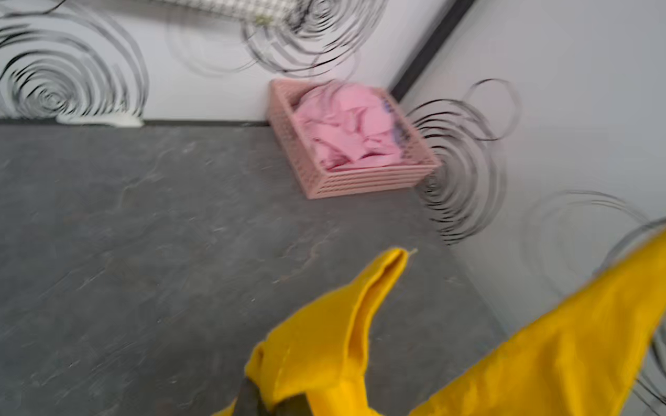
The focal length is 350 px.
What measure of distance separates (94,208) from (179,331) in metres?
0.204

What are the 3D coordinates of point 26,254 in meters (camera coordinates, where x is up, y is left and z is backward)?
(-0.055, 0.377, -0.376)

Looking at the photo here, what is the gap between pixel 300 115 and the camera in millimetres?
699

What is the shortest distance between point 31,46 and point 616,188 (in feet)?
3.093

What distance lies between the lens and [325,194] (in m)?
0.680

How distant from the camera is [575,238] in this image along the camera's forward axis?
0.723 m

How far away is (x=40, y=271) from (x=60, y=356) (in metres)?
0.101

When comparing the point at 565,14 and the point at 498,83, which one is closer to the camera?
the point at 565,14

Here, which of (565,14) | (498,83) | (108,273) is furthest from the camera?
(498,83)

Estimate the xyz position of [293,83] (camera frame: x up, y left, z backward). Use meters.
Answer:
(0.243, 0.087, -0.717)

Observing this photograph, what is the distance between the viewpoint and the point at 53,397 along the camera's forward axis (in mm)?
330

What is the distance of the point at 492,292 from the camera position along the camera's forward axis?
84.7cm

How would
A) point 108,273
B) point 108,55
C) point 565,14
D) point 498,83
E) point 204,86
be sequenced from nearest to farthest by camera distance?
point 108,273
point 108,55
point 204,86
point 565,14
point 498,83

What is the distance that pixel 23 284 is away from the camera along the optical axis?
36.1cm

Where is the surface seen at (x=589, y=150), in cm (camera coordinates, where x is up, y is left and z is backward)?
(9.7, -43.1, -69.3)

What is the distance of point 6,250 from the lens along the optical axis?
0.366 metres

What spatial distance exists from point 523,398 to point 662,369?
0.566 metres

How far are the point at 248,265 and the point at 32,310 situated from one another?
10.87 inches

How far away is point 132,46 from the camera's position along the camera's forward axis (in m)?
0.503

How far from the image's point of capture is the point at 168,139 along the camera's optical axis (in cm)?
57.3

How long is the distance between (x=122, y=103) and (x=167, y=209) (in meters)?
0.226

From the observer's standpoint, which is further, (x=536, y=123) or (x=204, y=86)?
(x=536, y=123)

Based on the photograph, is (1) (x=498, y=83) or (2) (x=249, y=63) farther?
(1) (x=498, y=83)
